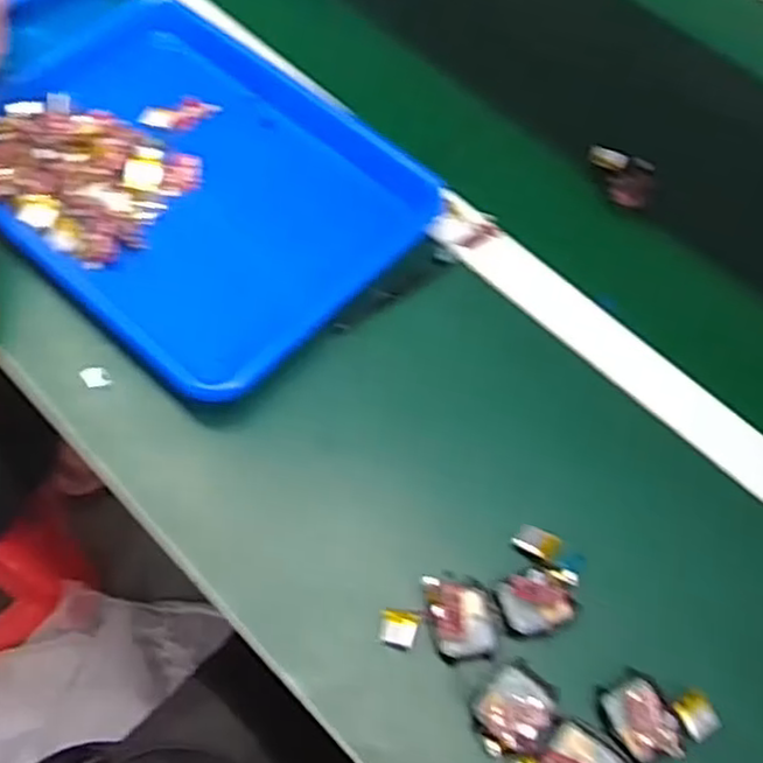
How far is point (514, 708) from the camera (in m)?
0.457
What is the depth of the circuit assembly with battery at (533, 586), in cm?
49.8
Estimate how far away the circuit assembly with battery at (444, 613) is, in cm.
48.8
